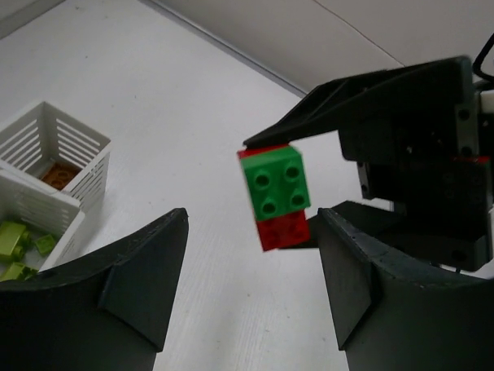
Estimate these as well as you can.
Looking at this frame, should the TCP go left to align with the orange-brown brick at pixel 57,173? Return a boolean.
true
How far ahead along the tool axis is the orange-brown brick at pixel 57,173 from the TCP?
Close to 16.0 centimetres.
